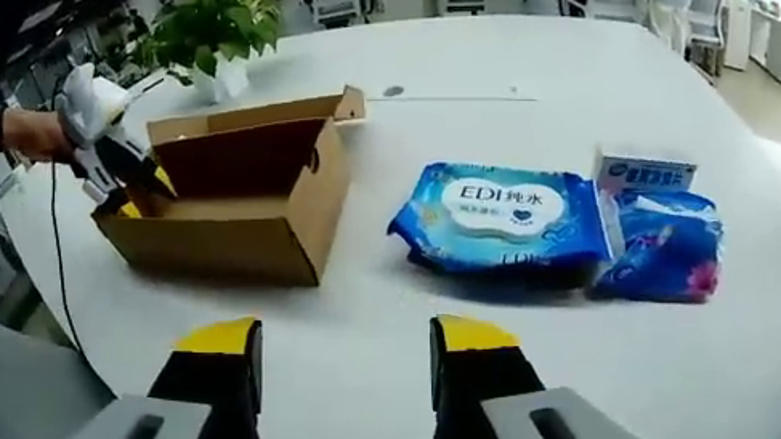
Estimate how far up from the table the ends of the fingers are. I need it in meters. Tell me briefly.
I'd estimate 0.123 m.

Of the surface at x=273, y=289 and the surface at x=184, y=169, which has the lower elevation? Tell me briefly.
It's the surface at x=273, y=289.

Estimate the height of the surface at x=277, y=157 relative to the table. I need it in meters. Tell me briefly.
It's 0.045 m up.

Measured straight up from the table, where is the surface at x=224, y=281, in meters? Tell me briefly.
It's 0.000 m up.

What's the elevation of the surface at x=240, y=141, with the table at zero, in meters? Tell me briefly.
It's 0.072 m up.

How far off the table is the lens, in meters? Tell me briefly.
The camera is at 0.243 m.

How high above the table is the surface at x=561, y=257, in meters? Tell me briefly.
Its height is 0.045 m.

